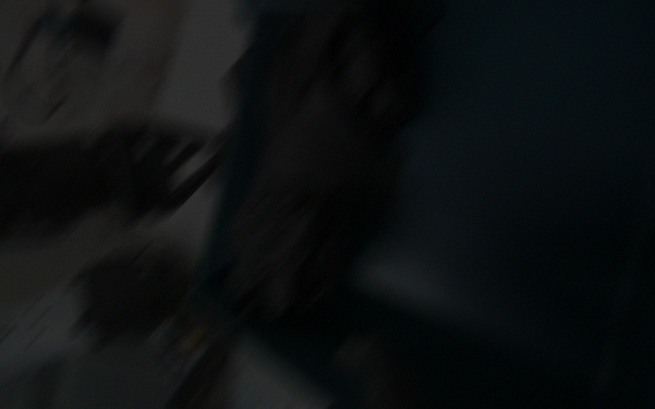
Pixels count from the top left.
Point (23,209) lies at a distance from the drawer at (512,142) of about 284mm.
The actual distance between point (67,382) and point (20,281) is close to 207mm.
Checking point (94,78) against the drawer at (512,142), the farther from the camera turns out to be point (94,78).
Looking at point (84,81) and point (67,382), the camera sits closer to point (84,81).
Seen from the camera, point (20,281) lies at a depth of 510mm.
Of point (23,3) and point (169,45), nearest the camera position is point (23,3).
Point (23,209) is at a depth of 177mm.
